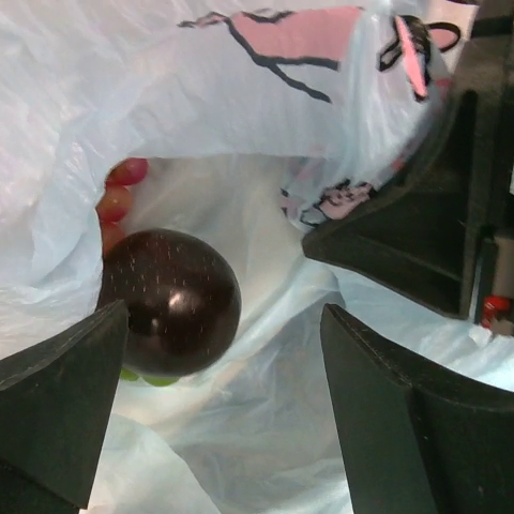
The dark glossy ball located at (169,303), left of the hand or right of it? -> left
